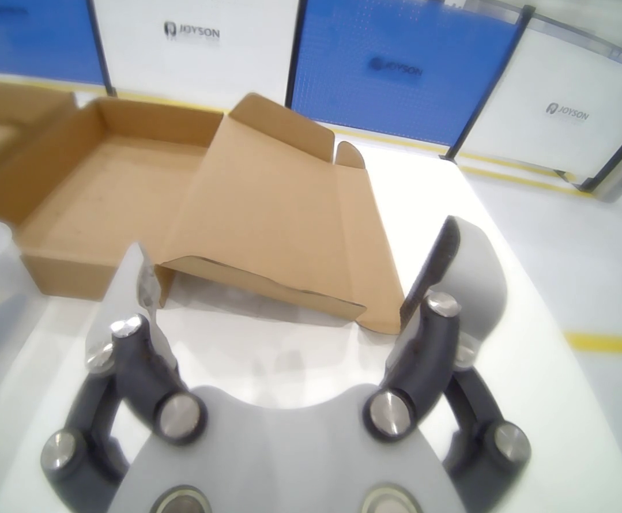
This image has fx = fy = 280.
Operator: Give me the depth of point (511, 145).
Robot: In camera coordinates, point (511, 145) has a depth of 2425 mm.
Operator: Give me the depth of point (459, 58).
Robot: In camera coordinates, point (459, 58) has a depth of 1882 mm.
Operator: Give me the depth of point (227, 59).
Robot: In camera coordinates, point (227, 59) has a depth of 1873 mm.
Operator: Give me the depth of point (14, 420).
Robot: In camera coordinates, point (14, 420) has a depth of 194 mm.
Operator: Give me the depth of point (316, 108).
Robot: In camera coordinates, point (316, 108) has a depth of 2161 mm.
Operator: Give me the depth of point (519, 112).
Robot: In camera coordinates, point (519, 112) has a depth of 2197 mm.
